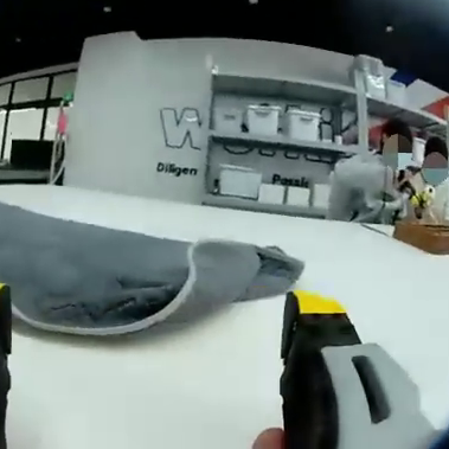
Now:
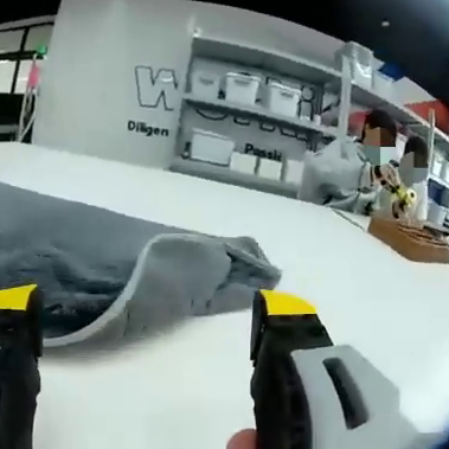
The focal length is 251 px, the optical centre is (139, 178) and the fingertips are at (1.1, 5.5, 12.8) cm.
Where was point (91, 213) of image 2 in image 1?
[131, 235]
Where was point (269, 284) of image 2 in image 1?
[293, 274]
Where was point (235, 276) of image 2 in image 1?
[264, 270]
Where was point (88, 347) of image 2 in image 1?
[148, 333]
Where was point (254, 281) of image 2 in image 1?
[280, 272]
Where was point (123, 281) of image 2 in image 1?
[181, 277]
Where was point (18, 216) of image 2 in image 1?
[66, 238]
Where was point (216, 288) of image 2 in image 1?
[245, 282]
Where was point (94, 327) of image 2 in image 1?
[159, 316]
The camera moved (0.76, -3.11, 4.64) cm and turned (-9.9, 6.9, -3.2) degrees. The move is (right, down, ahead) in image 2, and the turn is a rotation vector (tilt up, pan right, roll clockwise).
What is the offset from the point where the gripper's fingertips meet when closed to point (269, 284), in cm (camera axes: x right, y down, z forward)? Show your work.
Match in image 1: (293, 274)
Lens distortion: too large to triangulate
Depth by eye ≈ 23.3 cm
Right of the camera ≈ 14.4 cm
Down from the camera ≈ 11.8 cm
From the fingertips = (right, down, depth) − fingertips = (14.4, 11.8, 23.3) − (1.1, 5.5, 12.8) = (13.3, 6.3, 10.5) cm
Between the fingers? no
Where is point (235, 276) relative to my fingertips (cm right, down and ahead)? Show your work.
Match in image 1: (264, 270)
Lens distortion: too large to triangulate
Depth by eye ≈ 24.0 cm
Right of the camera ≈ 10.3 cm
Down from the camera ≈ 10.5 cm
From the fingertips = (right, down, depth) − fingertips = (10.3, 10.5, 24.0) − (1.1, 5.5, 12.8) = (9.2, 5.0, 11.2) cm
Between the fingers? no
